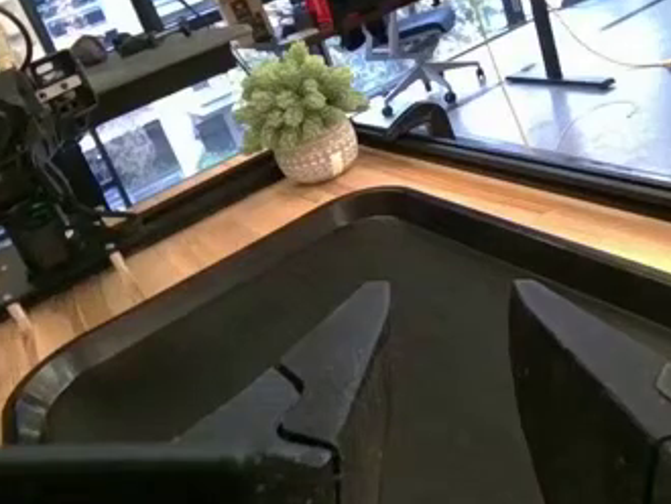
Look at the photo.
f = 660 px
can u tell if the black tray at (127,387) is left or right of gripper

left

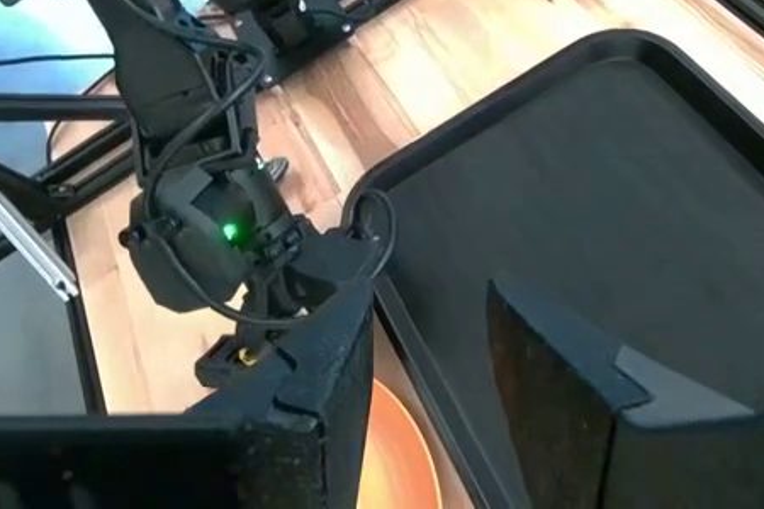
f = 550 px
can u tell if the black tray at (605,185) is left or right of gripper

right

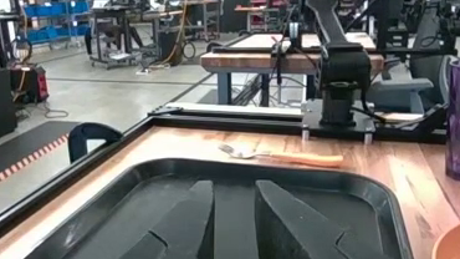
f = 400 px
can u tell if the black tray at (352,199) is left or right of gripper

right

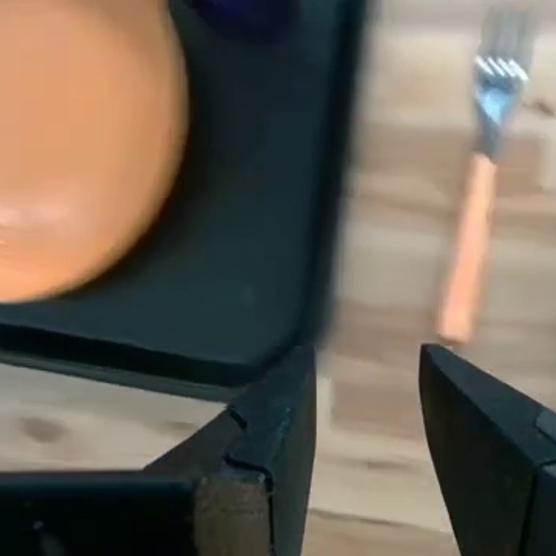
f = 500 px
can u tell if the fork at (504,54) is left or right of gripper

right

